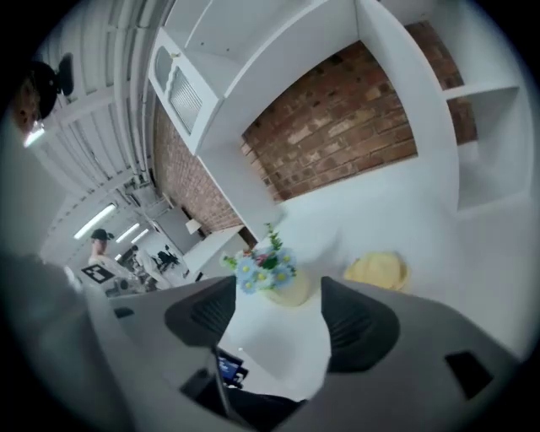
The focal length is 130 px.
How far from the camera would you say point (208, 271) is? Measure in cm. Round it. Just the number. 93
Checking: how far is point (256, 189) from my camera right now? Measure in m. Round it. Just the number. 0.67
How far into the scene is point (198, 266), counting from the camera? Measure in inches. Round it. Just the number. 36
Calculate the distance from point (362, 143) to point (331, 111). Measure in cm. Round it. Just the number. 18
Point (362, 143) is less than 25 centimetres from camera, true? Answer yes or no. no
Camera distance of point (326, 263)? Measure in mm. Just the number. 305
